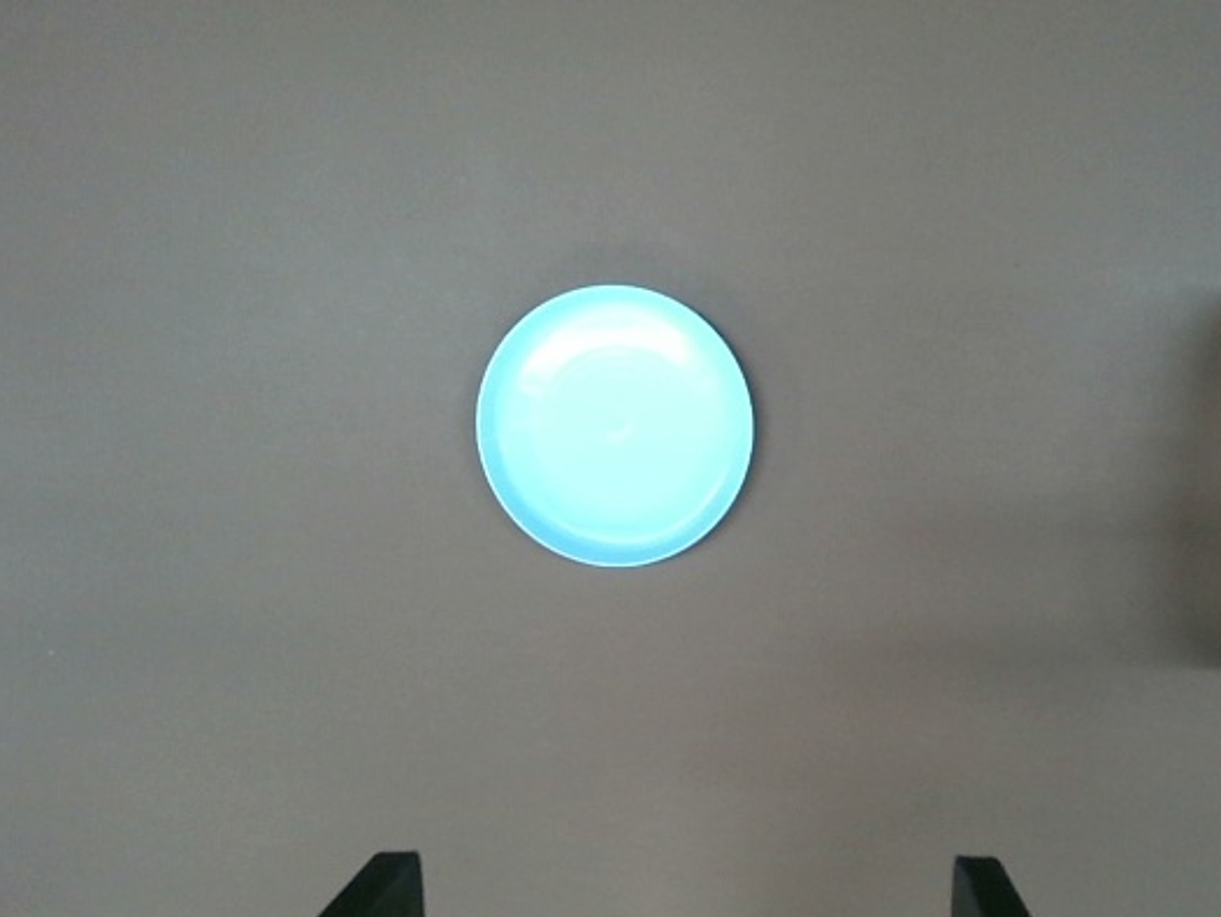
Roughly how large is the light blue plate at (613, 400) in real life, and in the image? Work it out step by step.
Physical size ≈ 18.6 cm
Edge pixels: (515, 326), (714, 525)
Size in pixels = √((714 − 515)² + (525 − 326)²) = 281 px
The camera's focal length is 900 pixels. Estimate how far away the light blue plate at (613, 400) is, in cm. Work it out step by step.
Distance = focal length × physical size ÷ size in pixels = 900 × 18.6 ÷ 281 = 59.6 cm
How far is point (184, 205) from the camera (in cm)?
60.3
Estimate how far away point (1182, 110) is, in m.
0.564
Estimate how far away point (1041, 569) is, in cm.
62.1
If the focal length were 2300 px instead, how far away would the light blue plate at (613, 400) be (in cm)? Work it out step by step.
Distance = focal length × physical size ÷ size in pixels = 2300 × 18.6 ÷ 281 = 152.2 cm
